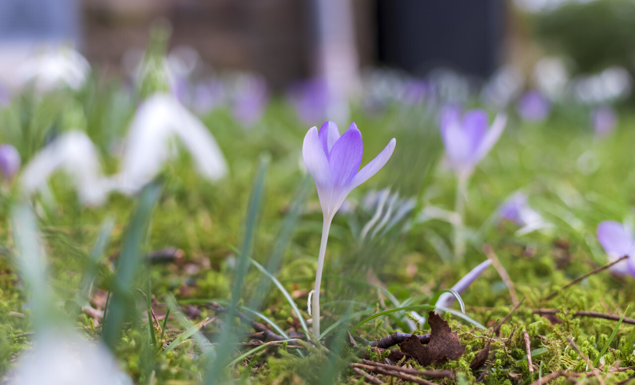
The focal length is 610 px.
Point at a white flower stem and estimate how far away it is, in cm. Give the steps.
Position in the image: (319, 276)
Edges: (316, 340), (326, 218)
Apparent size = √((326 − 316)² + (340 − 218)²) = 122 px
True size ≈ 4.7 cm
Distance from the camera = focal length × true size / apparent size = 610 × 4.7 / 122 = 23.5 cm
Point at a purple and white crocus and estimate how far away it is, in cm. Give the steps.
Position in the image: (337, 179)
Edges: (313, 333), (351, 123)
Apparent size = √((351 − 313)² + (333 − 123)²) = 213 px
True size ≈ 7.9 cm
Distance from the camera = focal length × true size / apparent size = 610 × 7.9 / 213 = 22.6 cm
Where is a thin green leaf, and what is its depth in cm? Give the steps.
Position in the image: (129, 264)
Edges: (107, 346), (151, 183)
Apparent size = √((151 − 107)² + (346 − 183)²) = 169 px
True size ≈ 5.6 cm
Distance from the camera = focal length × true size / apparent size = 610 × 5.6 / 169 = 20.2 cm
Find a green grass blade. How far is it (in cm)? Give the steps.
Position in the image: (238, 276)
Edges: (215, 382), (265, 160)
Apparent size = √((265 − 215)² + (382 − 160)²) = 228 px
True size ≈ 8.6 cm
Distance from the camera = focal length × true size / apparent size = 610 × 8.6 / 228 = 23.0 cm
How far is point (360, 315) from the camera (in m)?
0.28
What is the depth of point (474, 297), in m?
0.35
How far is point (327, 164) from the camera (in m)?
0.23
